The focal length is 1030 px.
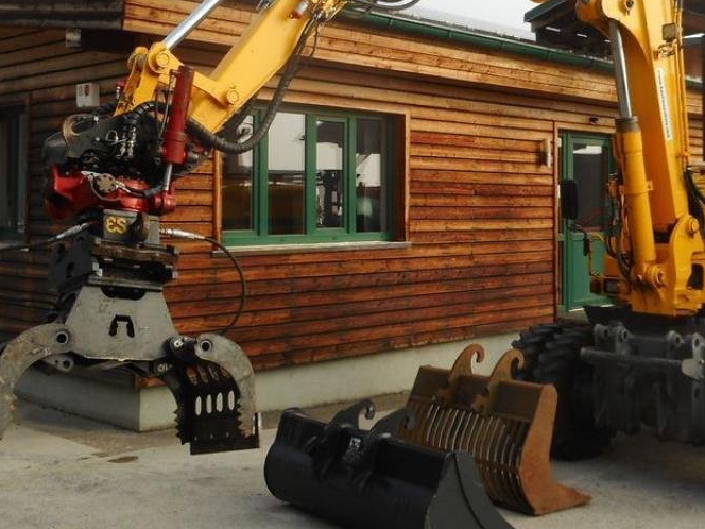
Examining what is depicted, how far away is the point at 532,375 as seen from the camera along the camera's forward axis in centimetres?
653

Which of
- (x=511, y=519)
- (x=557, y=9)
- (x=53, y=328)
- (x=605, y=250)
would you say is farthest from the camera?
(x=557, y=9)

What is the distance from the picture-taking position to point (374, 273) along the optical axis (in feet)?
29.1

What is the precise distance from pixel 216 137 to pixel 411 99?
4.68 m

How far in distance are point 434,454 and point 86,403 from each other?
13.5 ft

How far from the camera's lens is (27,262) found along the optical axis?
861 centimetres

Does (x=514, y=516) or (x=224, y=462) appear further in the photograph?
(x=224, y=462)

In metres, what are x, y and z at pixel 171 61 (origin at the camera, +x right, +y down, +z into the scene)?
(-0.76, -0.86, 4.38)

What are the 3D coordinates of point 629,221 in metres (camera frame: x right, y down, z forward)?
(1.72, -0.26, 6.30)

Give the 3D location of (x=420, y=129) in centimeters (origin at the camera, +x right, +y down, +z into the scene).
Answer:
(61, -121, 917)

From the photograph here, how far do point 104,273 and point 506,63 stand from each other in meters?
6.23

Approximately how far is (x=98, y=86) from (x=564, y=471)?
170 inches

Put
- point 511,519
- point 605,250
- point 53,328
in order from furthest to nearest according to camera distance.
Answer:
point 605,250, point 511,519, point 53,328

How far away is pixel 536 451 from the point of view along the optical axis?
5437 millimetres

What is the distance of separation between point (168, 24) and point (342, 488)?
3.66 meters

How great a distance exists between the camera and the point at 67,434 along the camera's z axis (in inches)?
300

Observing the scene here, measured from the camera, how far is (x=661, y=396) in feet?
19.5

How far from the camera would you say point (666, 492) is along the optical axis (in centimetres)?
601

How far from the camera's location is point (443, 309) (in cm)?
947

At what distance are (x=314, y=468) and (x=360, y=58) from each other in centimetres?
403

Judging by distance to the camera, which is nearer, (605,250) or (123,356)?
(123,356)

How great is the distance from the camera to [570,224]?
36.1 ft

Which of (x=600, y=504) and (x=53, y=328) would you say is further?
(x=600, y=504)
